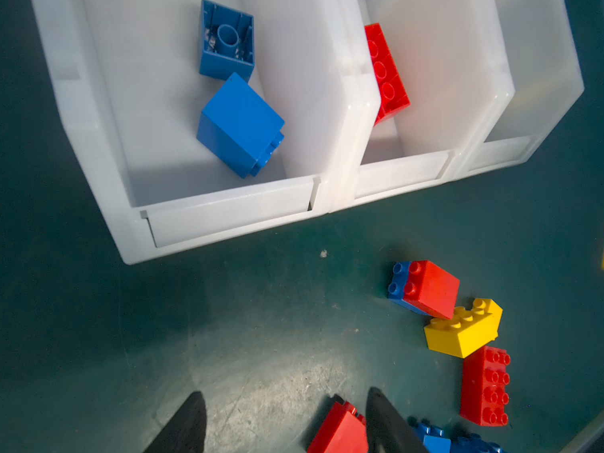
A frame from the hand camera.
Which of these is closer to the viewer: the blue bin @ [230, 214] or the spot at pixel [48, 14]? The spot at pixel [48, 14].
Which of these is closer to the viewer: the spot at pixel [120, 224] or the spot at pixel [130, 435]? The spot at pixel [120, 224].
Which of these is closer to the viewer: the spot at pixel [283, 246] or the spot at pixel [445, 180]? The spot at pixel [283, 246].
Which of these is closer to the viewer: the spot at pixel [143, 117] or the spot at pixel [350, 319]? The spot at pixel [143, 117].
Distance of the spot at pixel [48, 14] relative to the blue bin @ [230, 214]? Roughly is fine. 9 centimetres.
